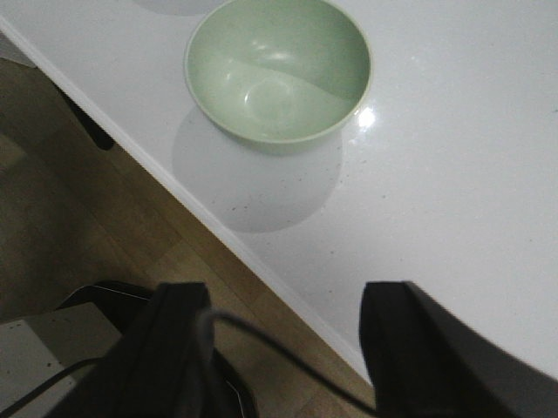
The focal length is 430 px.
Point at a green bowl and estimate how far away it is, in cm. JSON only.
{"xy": [277, 69], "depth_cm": 35.3}
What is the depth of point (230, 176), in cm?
33.5
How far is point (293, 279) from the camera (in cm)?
30.8
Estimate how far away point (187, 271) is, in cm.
110.4
